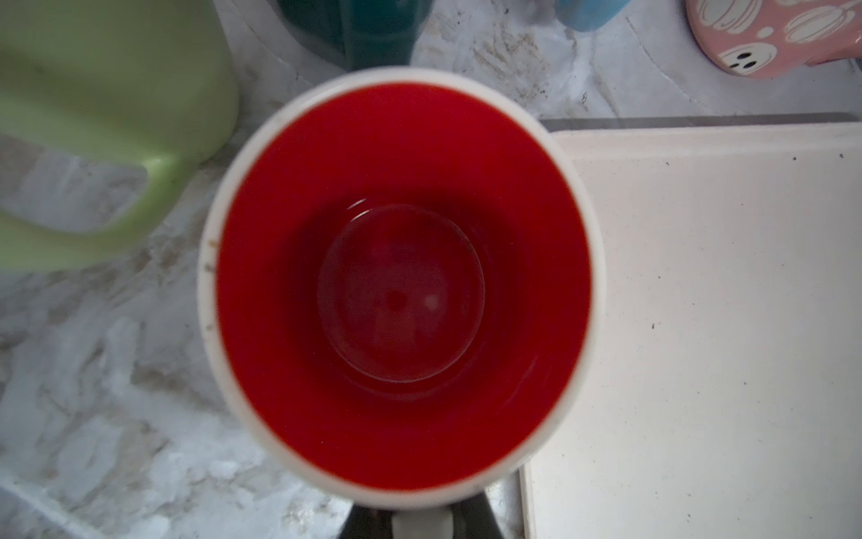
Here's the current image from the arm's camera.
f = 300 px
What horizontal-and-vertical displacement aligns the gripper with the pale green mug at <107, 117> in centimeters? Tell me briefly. Adjust 8.2 cm left and 8.8 cm up.
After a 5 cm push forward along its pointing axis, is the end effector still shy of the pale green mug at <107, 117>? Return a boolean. False
